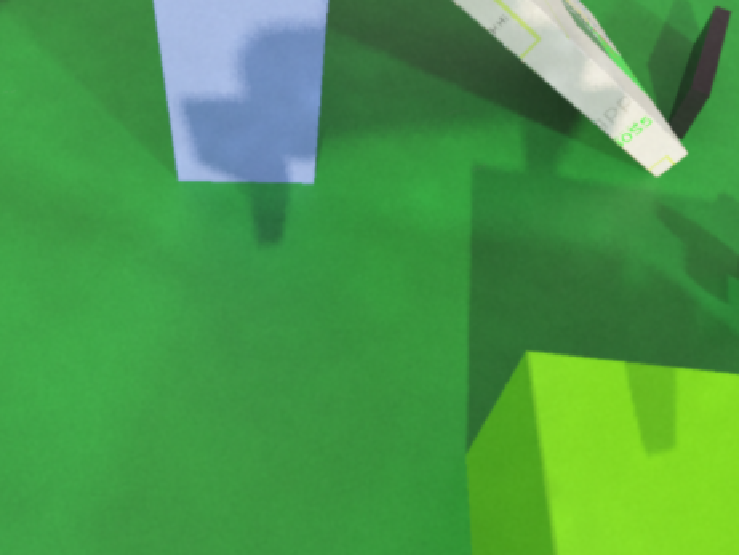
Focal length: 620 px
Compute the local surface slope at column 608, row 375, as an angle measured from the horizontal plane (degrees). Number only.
0
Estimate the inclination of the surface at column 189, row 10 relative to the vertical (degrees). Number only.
0
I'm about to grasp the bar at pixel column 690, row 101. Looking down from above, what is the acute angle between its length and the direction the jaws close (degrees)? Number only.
65
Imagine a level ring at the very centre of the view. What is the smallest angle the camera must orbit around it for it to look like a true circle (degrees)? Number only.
42
